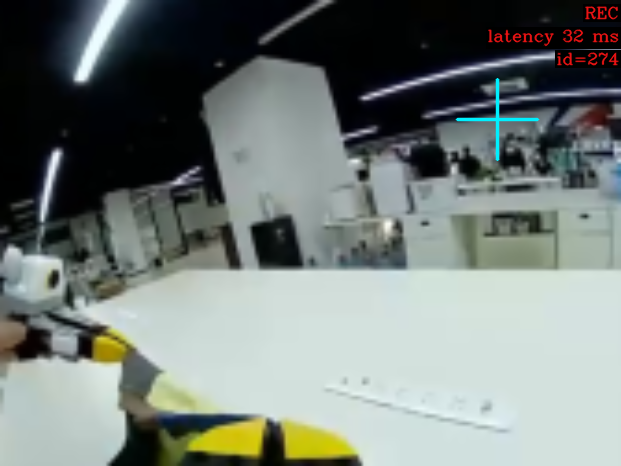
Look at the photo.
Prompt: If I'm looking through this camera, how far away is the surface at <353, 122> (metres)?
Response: Maybe 5.6 m.

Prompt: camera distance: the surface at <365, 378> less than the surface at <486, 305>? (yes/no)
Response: Yes.

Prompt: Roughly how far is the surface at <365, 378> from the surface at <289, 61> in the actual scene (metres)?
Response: Straight line: 3.5 m.

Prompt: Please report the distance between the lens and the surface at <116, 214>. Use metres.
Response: Its depth is about 4.8 m.

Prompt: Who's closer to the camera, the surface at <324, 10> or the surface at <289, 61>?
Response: The surface at <324, 10> is closest.

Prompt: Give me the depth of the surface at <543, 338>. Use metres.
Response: About 0.4 m from the camera.

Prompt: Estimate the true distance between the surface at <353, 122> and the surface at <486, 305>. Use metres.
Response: Looks like 5.4 m.

